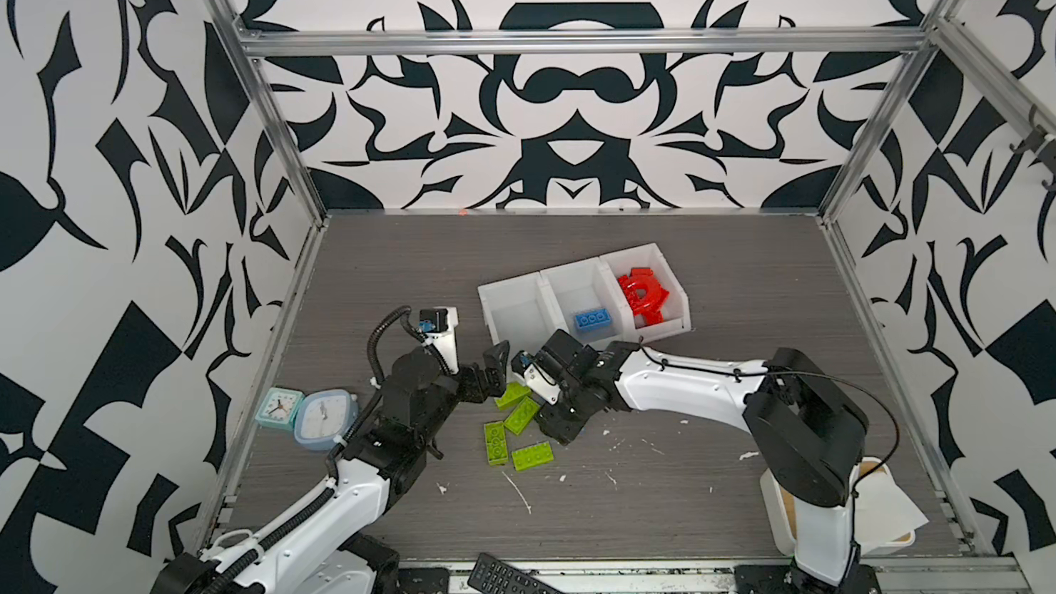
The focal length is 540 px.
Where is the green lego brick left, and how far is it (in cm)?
(496, 436), 89.1 cm
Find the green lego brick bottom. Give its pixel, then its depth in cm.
(536, 456), 87.9 cm
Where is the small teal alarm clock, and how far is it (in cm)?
(280, 409), 91.2 cm
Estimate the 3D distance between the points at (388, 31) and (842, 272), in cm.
104.8
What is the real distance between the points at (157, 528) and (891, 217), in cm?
135.3
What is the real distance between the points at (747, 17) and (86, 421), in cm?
113.9
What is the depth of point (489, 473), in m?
0.867
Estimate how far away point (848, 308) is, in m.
1.106
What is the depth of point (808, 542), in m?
0.622
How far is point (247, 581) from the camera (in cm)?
43.5
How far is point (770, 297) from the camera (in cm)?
114.1
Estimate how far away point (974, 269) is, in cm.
86.2
